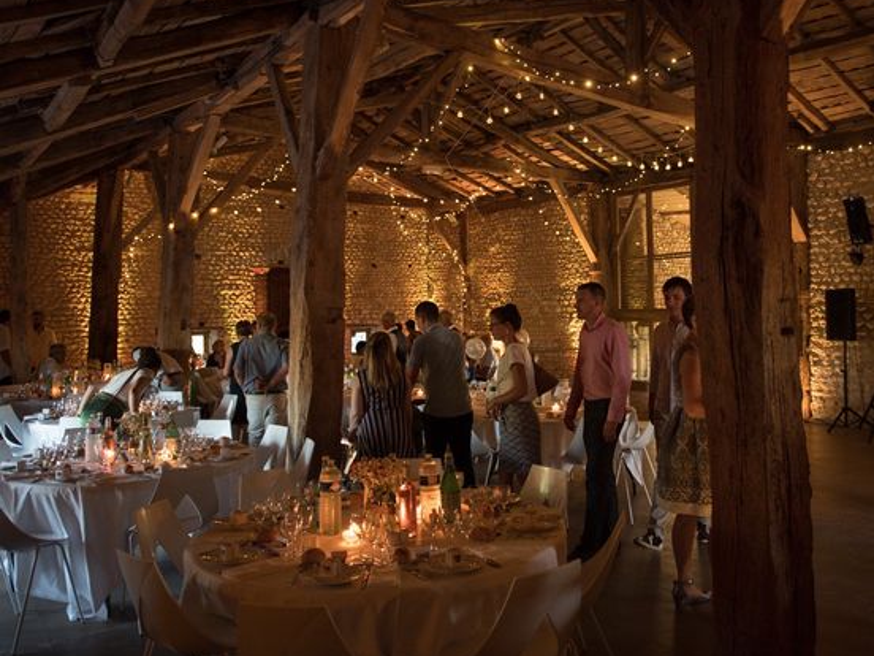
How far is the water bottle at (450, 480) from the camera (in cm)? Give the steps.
Edge pixels: (449, 451), (449, 517)
Physical size ≈ 29.2 cm
Size in the image = 517 - 451 = 66 px
Focal length ≈ 840 px
Distance from the camera = focal length · physical size / size in the image = 840 · 29.2 / 66 = 371.6 cm
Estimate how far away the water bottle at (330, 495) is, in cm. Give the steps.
Edge pixels: (329, 457), (329, 535)
Physical size ≈ 32.0 cm
Size in the image = 535 - 457 = 78 px
Distance from the camera = focal length · physical size / size in the image = 840 · 32.0 / 78 = 344.6 cm
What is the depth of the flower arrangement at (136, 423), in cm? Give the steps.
Edge pixels: (116, 426), (151, 426)
Physical size ≈ 23.2 cm
Size in the image = 151 - 116 = 35 px
Distance from the camera = focal length · physical size / size in the image = 840 · 23.2 / 35 = 556.8 cm
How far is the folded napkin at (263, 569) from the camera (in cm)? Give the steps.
Edge pixels: (221, 575), (296, 564)
Physical size ≈ 27.9 cm
Size in the image = √((296 - 221)² + (575 - 564)²) = 76 px
Distance from the camera = focal length · physical size / size in the image = 840 · 27.9 / 76 = 308.4 cm
